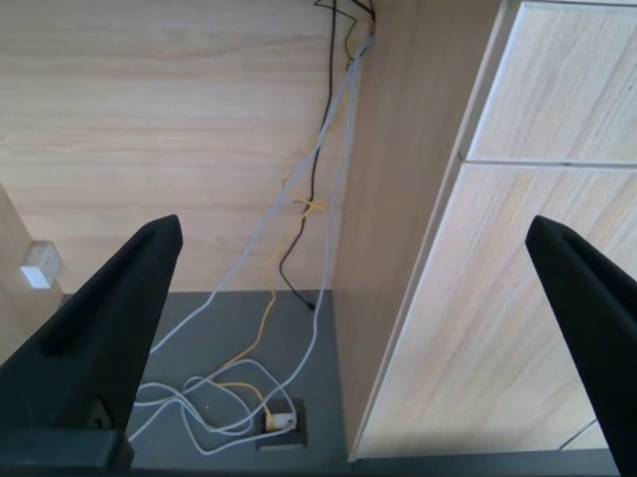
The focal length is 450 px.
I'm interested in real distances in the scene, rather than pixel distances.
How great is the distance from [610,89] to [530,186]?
9.6 cm

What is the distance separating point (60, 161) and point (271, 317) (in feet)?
1.904

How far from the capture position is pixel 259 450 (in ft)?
3.191

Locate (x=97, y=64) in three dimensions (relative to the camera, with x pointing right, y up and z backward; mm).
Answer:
(-374, 294, -791)

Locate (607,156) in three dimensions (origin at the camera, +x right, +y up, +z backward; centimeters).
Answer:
(24.2, 6.8, -38.2)

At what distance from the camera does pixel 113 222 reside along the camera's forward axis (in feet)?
3.401

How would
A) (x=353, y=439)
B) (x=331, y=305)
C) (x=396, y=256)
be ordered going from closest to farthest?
(x=396, y=256) < (x=353, y=439) < (x=331, y=305)

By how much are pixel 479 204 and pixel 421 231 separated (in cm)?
7.1

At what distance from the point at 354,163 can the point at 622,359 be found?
79.7 cm

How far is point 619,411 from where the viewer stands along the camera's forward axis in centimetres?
9.0

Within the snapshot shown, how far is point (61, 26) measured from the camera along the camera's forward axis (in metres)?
0.746

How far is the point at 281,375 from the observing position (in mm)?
1067

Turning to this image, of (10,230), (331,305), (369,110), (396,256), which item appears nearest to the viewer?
(396,256)

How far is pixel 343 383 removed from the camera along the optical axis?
1011 mm

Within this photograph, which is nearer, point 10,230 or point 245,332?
point 10,230

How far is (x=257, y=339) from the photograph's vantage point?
3.683 ft

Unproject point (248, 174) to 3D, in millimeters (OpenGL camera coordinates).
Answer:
(-144, 130, -961)

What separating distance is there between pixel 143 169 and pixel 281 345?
1.679 ft

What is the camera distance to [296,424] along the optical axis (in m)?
1.001

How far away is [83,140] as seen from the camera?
890mm

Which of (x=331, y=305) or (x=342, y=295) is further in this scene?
(x=331, y=305)

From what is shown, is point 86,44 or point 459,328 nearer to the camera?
point 459,328

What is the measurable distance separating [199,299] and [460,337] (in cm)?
78.4
